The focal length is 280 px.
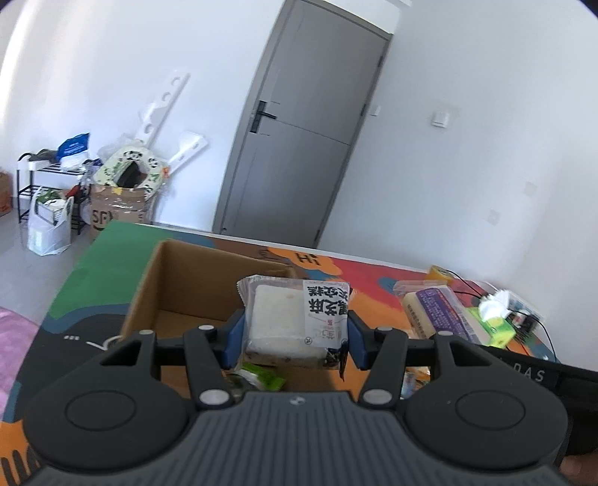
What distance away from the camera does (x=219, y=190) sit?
1.860 m

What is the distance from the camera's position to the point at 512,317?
2.157 feet

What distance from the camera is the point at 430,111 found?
1.259 meters

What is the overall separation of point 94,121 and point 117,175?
540mm

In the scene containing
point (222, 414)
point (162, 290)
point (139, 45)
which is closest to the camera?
point (222, 414)

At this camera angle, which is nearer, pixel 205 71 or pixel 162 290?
pixel 162 290

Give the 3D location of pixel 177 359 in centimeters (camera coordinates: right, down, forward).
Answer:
(-4.4, 4.1, 9.1)

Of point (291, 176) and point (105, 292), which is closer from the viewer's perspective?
point (105, 292)

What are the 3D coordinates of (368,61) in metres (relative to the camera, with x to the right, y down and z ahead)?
(0.535, -1.402, 1.688)

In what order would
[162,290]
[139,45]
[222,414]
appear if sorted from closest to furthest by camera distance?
[222,414] → [162,290] → [139,45]

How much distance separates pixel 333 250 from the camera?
2.048 metres

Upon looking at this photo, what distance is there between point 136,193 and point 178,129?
51.4 centimetres

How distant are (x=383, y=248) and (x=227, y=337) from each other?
4.953 feet

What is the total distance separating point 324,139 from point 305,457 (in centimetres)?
205.9

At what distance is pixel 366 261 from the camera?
703mm

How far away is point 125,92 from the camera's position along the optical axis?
133.5 cm

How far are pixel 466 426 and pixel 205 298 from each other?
30.7 cm

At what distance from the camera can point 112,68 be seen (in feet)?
4.006

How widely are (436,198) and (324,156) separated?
3.287 feet

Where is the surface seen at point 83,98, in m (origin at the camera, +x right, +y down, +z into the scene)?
(-1.426, -1.014, 1.237)

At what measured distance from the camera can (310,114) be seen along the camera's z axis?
1.791 m

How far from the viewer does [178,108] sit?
1514 millimetres

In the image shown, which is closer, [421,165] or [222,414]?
[222,414]
